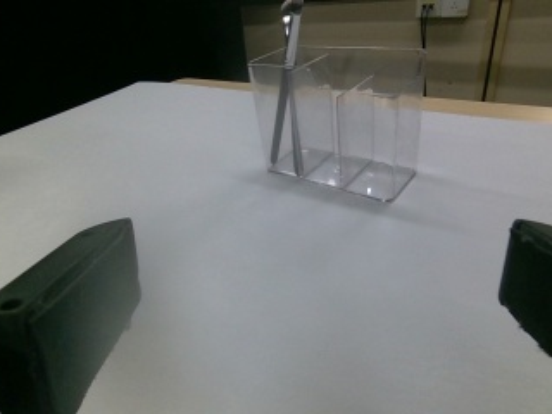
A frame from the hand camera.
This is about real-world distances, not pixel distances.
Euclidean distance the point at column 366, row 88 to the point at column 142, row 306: 230 millimeters
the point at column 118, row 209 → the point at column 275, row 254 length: 164 millimeters
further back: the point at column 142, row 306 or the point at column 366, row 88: the point at column 366, row 88
